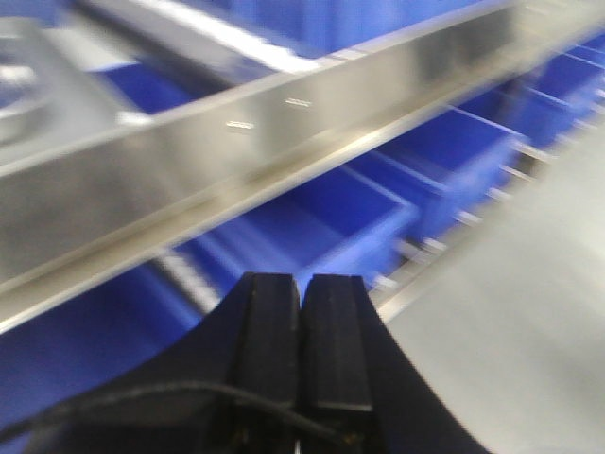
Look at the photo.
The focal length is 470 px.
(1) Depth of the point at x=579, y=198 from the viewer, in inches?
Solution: 65 inches
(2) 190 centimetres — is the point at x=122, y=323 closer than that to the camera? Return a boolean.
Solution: true
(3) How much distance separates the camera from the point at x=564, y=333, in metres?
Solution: 1.28 metres
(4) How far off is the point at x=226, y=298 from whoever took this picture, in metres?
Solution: 0.11 metres
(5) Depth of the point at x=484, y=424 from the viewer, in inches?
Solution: 43 inches
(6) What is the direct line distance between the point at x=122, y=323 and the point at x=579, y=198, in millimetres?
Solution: 1566 millimetres
